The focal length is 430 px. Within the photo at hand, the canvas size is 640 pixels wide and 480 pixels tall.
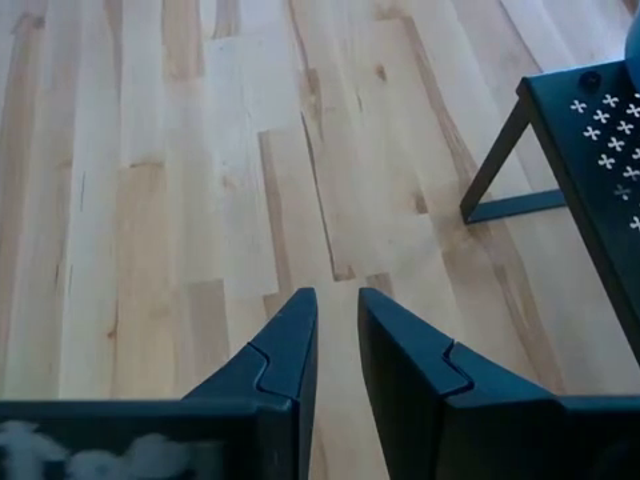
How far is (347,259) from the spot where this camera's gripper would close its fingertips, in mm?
241

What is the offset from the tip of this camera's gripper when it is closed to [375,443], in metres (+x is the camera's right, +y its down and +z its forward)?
(0.031, 0.121, 0.188)

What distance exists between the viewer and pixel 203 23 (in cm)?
46.0

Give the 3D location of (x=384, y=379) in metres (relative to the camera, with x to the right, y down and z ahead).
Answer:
(0.013, 0.027, 0.086)

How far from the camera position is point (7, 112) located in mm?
425

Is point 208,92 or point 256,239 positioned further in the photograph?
point 208,92

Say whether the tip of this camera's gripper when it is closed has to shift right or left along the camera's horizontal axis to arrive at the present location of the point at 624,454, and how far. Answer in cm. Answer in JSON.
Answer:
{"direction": "right", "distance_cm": 1.8}

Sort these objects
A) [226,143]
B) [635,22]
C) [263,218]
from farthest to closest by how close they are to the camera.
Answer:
[226,143]
[263,218]
[635,22]

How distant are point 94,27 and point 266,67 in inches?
8.21

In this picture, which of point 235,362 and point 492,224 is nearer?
point 235,362

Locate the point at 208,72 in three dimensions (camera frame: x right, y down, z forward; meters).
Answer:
(-0.113, -0.169, 0.433)

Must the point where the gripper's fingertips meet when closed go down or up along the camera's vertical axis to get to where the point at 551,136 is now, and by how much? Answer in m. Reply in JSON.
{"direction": "up", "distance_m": 0.067}

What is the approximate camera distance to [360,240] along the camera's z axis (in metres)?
0.356

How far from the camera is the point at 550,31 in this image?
0.430 m

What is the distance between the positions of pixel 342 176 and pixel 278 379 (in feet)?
1.069

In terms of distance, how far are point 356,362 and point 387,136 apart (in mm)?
199

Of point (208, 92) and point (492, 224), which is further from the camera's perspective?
point (208, 92)

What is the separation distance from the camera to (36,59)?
1.484ft

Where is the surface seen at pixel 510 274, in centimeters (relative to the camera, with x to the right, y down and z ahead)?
(14.6, 2.6, 33.9)

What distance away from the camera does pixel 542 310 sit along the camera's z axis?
1.073 ft

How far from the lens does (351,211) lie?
0.366 metres

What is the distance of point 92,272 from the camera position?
355mm

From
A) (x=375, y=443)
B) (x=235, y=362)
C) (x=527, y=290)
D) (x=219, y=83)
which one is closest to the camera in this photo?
(x=235, y=362)

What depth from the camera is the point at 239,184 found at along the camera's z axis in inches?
15.00

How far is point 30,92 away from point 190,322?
1.016 ft

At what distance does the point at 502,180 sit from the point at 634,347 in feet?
0.707

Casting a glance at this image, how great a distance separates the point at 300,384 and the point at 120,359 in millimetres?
310
